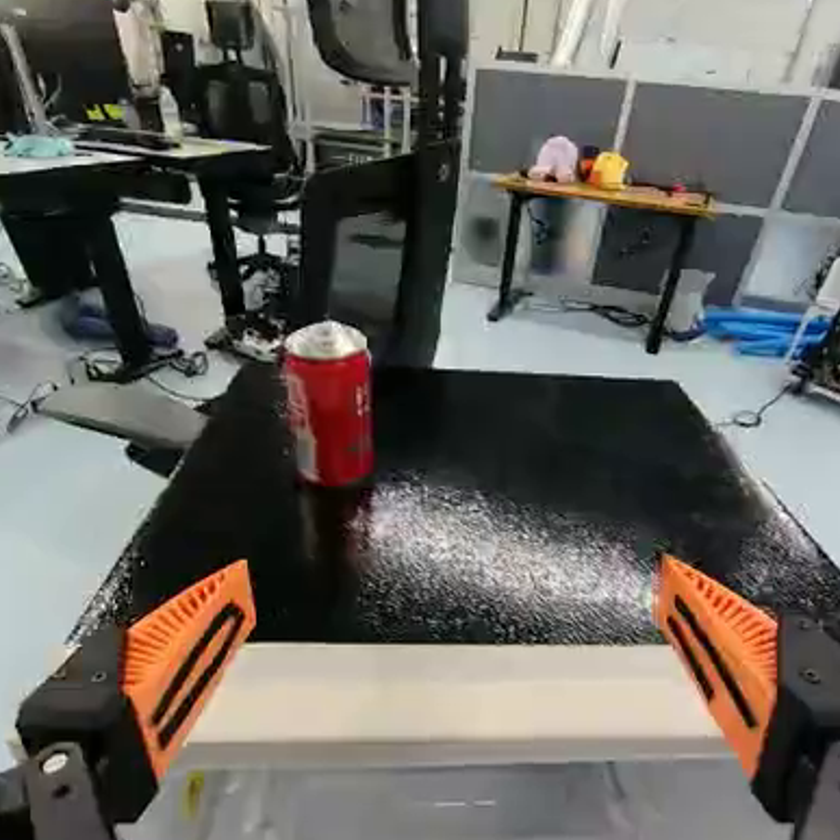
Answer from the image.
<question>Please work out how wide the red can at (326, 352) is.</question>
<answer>2.1 inches</answer>
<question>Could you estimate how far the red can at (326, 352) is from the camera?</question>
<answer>12.6 inches</answer>
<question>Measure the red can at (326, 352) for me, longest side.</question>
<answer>4.4 inches</answer>
